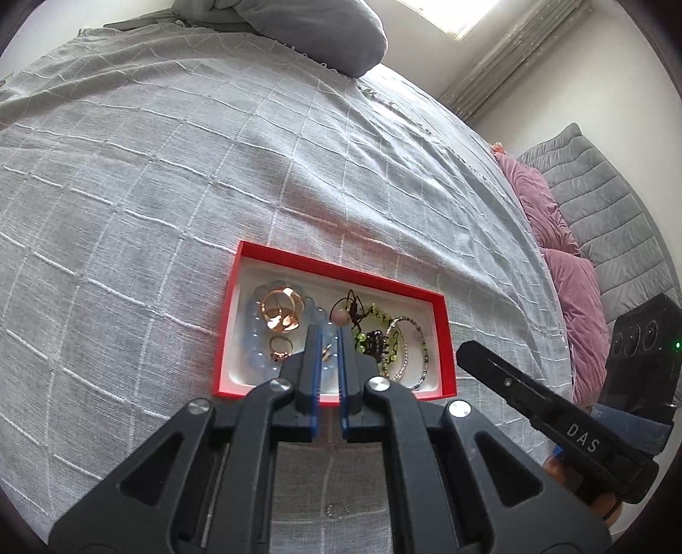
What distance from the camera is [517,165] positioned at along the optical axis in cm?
110.1

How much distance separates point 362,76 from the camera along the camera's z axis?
0.657 meters

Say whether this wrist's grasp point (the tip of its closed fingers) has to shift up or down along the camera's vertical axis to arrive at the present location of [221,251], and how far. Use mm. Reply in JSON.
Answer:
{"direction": "up", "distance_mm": 49}

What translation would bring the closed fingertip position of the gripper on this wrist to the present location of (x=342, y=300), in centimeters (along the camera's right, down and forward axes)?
(0.9, -1.2, 5.7)

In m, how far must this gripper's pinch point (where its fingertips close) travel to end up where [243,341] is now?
0.052

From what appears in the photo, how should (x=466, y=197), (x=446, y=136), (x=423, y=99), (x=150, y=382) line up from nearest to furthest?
(x=150, y=382) → (x=466, y=197) → (x=446, y=136) → (x=423, y=99)

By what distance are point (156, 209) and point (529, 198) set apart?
1397 mm

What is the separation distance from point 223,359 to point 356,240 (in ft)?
0.618

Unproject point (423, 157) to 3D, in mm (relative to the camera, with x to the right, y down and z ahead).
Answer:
(206, -248, 519)

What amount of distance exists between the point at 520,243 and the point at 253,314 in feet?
2.604

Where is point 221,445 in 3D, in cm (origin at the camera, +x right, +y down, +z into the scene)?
(-3.3, 5.4, 6.1)

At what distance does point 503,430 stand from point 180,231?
46.8cm

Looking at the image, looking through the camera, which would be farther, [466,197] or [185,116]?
[466,197]

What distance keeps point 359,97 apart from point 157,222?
21.57 inches

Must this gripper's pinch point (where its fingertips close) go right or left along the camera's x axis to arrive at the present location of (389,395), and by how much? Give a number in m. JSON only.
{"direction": "right", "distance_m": 0.018}

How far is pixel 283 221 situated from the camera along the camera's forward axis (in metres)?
0.248

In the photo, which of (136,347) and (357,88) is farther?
(357,88)

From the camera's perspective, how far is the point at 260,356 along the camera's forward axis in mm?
143

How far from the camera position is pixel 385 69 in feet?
3.141

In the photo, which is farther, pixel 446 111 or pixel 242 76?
pixel 446 111

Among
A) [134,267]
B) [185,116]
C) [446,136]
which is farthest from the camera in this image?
[446,136]

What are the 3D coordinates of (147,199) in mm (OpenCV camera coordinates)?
(-161, -62, 185)

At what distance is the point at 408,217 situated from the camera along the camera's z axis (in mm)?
361

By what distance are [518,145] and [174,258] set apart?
2.360 meters

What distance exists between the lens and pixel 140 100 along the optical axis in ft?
0.718

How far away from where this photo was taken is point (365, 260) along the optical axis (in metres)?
0.275

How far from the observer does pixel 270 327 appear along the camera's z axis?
0.505 feet
